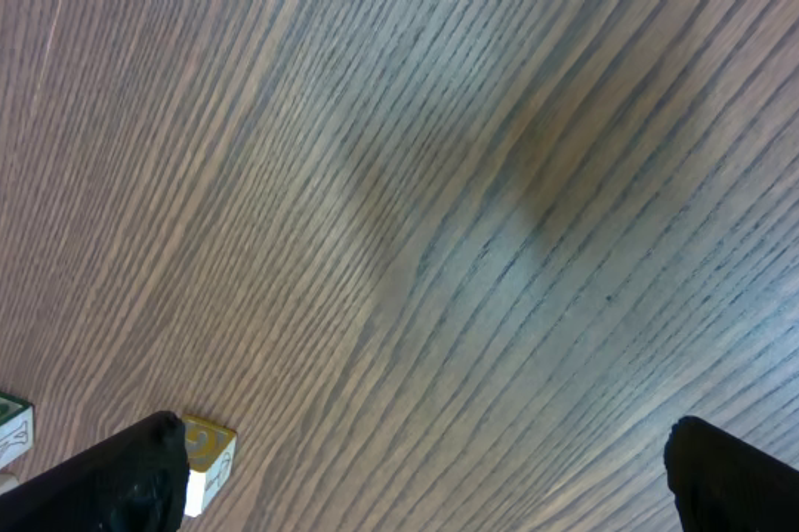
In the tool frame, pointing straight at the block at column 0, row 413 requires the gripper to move down.
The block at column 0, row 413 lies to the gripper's left.
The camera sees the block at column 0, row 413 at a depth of 26 cm.
